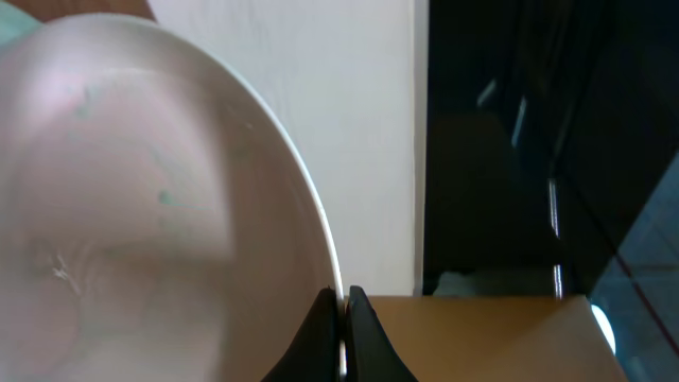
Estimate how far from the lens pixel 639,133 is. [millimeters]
I'd say 575 mm.

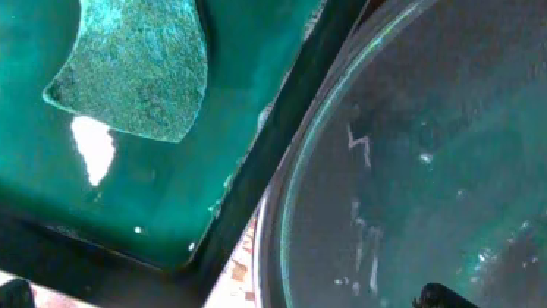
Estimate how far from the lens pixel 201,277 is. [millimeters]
I'd say 247 mm.

